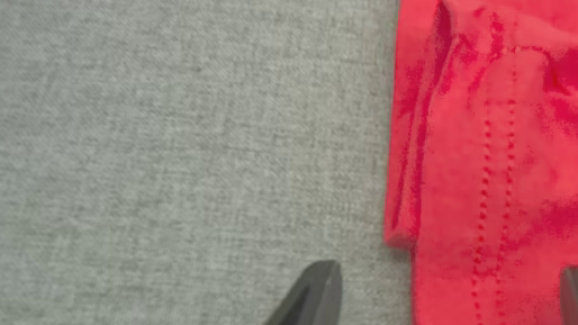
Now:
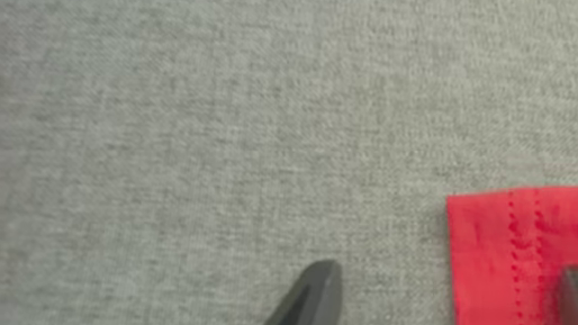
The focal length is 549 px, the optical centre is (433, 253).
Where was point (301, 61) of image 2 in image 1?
out of view
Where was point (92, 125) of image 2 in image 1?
out of view
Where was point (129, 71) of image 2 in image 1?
out of view
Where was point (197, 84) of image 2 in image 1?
out of view
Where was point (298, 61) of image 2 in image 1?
out of view
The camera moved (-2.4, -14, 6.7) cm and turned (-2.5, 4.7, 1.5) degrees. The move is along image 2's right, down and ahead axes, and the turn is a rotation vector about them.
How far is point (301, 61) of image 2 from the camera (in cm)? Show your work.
Same point in image 1: out of view, so can't triangulate
Depth ≈ 12.1 cm
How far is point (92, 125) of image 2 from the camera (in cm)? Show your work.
Same point in image 1: out of view, so can't triangulate
Depth ≈ 10.3 cm
